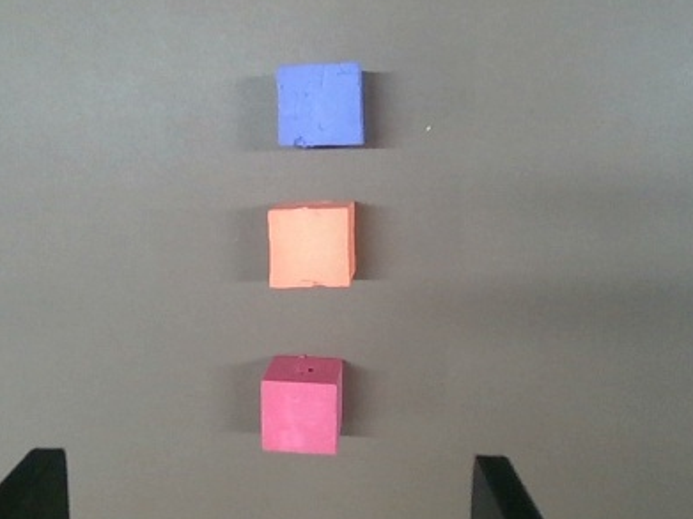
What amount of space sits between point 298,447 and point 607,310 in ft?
0.898

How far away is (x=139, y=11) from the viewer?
1.806ft

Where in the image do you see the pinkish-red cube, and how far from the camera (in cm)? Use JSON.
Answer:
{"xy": [303, 406], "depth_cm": 54.3}

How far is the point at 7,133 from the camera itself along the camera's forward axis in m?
0.576

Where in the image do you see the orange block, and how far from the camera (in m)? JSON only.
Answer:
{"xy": [312, 247], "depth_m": 0.518}

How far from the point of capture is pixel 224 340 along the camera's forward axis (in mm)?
598

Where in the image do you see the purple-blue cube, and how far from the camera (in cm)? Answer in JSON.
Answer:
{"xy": [321, 105], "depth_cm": 49.9}

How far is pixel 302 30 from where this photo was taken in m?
0.546

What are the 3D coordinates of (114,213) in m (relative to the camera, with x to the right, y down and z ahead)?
(-0.201, -0.040, 0.583)

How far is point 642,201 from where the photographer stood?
21.82 inches

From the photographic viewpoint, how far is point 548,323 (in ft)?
1.893

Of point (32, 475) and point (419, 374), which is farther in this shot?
point (419, 374)

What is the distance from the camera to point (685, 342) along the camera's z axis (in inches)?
22.56

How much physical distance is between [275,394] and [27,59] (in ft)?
1.149

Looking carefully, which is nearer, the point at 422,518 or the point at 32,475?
the point at 32,475

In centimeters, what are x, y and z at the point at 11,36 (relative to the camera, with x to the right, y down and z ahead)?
(-28.4, -18.9, 56.0)

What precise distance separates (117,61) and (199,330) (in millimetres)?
239

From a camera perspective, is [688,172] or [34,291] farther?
[34,291]

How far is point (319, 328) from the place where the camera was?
0.591m

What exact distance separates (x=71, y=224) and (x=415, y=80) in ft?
1.043
